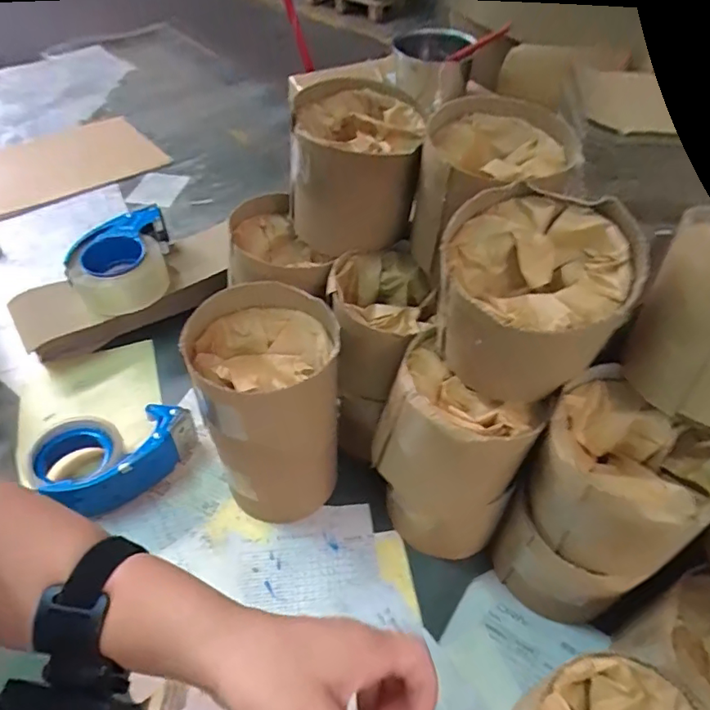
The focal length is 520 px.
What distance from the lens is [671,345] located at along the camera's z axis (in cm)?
33.7

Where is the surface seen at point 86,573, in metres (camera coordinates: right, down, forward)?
(-0.143, 0.116, 0.278)

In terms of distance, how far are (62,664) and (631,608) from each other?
1.387ft

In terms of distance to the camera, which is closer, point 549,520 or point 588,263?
point 588,263

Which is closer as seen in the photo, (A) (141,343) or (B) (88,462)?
(B) (88,462)

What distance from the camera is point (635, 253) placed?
325 mm

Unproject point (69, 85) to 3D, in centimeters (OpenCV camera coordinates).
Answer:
(-67.3, -63.4, 123.2)

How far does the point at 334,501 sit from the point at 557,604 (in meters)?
0.229

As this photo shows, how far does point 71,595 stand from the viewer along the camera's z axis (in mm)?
273

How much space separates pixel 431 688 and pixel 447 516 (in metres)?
0.197

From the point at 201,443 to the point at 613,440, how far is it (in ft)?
1.375

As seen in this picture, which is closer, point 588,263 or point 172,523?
point 588,263

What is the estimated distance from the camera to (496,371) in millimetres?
373

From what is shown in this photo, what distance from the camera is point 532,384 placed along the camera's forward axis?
0.374 metres

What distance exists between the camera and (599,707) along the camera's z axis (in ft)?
1.152

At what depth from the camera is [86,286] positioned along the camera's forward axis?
65.8cm

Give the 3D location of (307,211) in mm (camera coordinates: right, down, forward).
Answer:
(-44, -133, 486)

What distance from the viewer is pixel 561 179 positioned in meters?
0.392

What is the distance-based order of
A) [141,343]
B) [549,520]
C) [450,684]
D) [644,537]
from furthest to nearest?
[141,343], [450,684], [549,520], [644,537]

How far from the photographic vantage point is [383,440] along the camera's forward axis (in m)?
0.428

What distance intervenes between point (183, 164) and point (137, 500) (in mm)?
669

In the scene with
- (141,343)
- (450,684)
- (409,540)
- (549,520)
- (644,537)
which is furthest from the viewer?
(141,343)

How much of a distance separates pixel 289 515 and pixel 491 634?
21.1 cm
